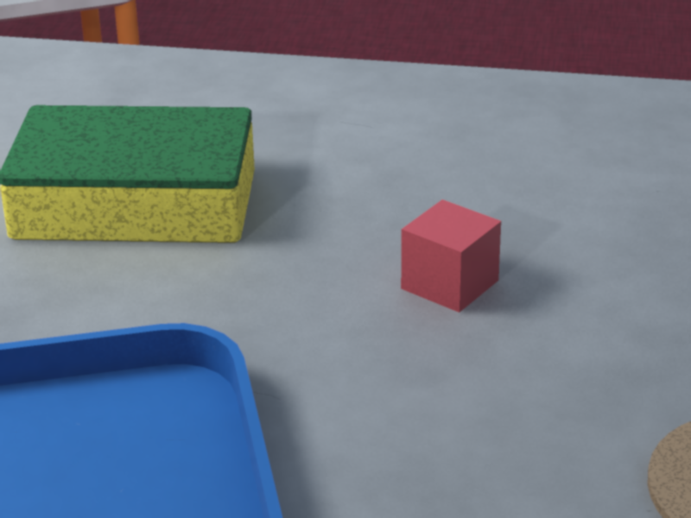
Query: In terms of distance from the camera, does the sponge located at 129,173 exceed the point at 58,473?
Result: Yep
Query: 1 m: is the block located at 450,255 farther than that from the camera?
Result: Nope
Query: Can you estimate how far the sponge located at 129,173 is from the block located at 450,255?
Result: About 0.162 m
